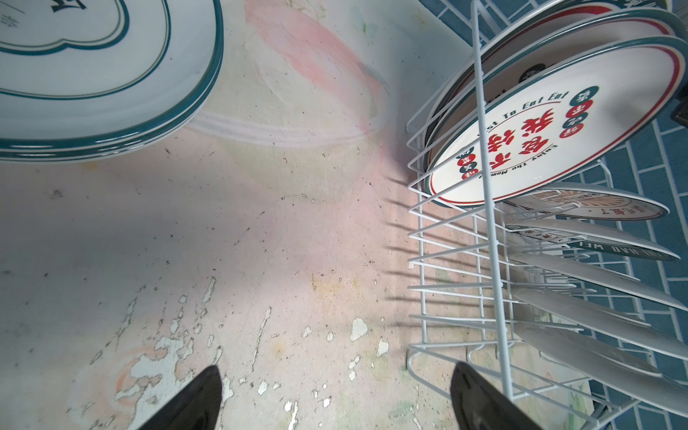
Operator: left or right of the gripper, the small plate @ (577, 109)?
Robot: Right
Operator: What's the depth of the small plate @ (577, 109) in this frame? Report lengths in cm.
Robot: 21.1 cm
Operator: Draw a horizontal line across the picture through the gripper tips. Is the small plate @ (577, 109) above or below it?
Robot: Above
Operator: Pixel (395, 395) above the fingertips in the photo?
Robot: No
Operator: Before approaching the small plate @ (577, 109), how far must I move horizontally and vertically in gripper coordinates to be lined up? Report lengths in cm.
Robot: 21.5 cm right, 8.5 cm up
